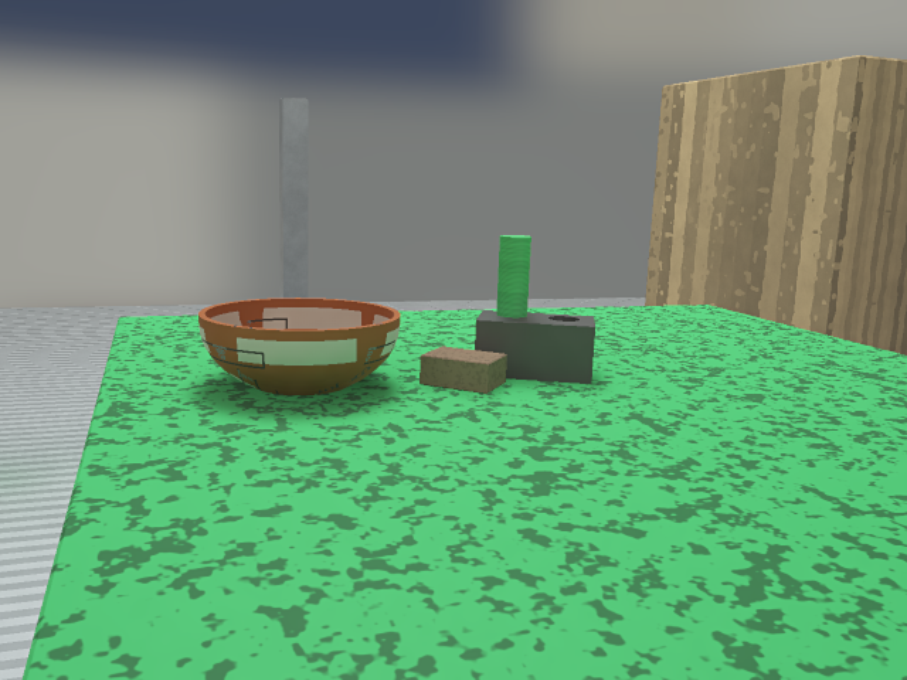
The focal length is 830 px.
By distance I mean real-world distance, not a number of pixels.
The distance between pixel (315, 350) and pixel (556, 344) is 19.2 cm.
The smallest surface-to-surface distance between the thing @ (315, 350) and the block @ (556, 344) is 6.1 cm.
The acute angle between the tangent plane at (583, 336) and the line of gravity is 0 deg.
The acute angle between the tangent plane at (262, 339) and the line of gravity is 4 deg.
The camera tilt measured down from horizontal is 11 deg.
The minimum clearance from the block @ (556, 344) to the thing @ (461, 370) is 0.7 cm.
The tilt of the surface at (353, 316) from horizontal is 81 deg.
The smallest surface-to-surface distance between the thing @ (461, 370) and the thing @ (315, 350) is 2.0 cm.
